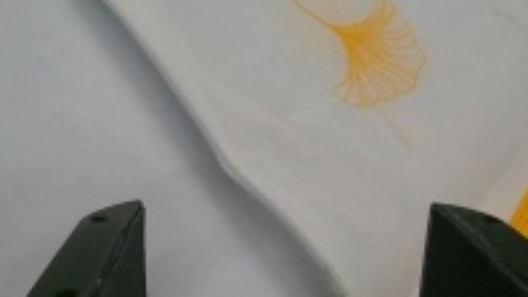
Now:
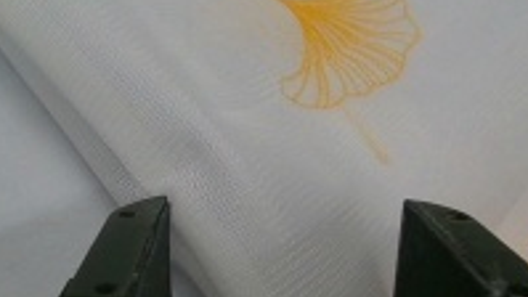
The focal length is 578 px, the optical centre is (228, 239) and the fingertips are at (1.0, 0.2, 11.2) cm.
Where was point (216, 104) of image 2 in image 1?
[286, 103]
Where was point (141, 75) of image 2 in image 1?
[235, 77]
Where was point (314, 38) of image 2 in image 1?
[354, 56]
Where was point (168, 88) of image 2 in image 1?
[254, 88]
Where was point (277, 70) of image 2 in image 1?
[330, 79]
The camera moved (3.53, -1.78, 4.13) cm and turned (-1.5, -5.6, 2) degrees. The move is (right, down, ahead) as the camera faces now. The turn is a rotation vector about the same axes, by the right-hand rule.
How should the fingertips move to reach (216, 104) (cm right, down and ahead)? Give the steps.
In image 1: (286, 103)
Lens distortion: small
Without the rotation = (286, 103) rotated by (1.5, 5.6, -2) degrees = (339, 82)
Disparity in x = 339 - 216 = 123 px
Pixels from centre = 339 - 228 = 111 px
Depth = (focal length * move right - pixels from centre * move ahead) / disparity = (578 * 3.53 - 111 * 4.13) / 123 = (2040.34 - 458.43) / 123 = 1581.91 / 123 = 12.9 cm
Right of the camera = (x - centre x) * depth / focal length = (216 - 228) * 12.9 / 578 = -0.3 cm
Down from the camera = (y - centre y) * depth / focal length = (104 - 239) * 12.9 / 578 = -3.0 cm
From the fingertips = (right, down, depth) - fingertips = (-0.3, -3.0, 12.9) - (1.0, 0.2, 11.2) = (-1.3, -3.2, 1.7) cm
If I closed now, would that point be between the fingertips? no
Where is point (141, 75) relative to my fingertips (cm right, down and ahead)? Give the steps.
In image 1: (235, 77)
Lens distortion: small
Without the rotation = (235, 77) rotated by (1.5, 5.6, -2) degrees = (286, 58)
Disparity in x = 286 - 141 = 145 px
Pixels from centre = 286 - 228 = 58 px
Depth = (focal length * move right - pixels from centre * move ahead) / disparity = (578 * 3.53 - 58 * 4.13) / 145 = (2040.34 - 239.54) / 145 = 1800.8 / 145 = 12.4 cm
Right of the camera = (x - centre x) * depth / focal length = (141 - 228) * 12.4 / 578 = -1.9 cm
Down from the camera = (y - centre y) * depth / focal length = (75 - 239) * 12.4 / 578 = -3.5 cm
From the fingertips = (right, down, depth) - fingertips = (-1.9, -3.5, 12.4) - (1.0, 0.2, 11.2) = (-2.9, -3.7, 1.2) cm
If I closed now, would that point be between the fingertips? no
